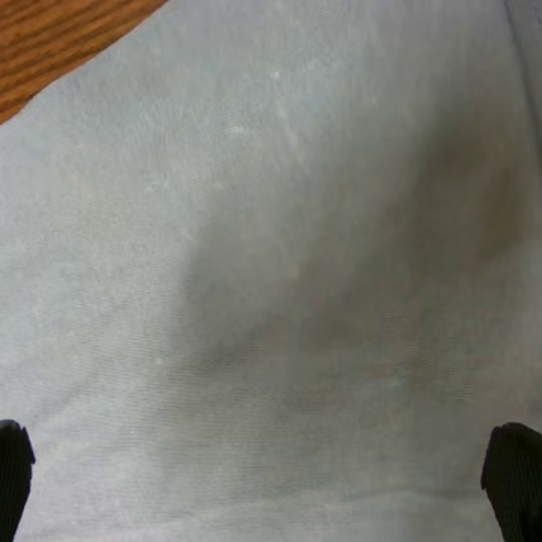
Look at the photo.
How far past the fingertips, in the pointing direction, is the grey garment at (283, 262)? approx. 6.2 cm
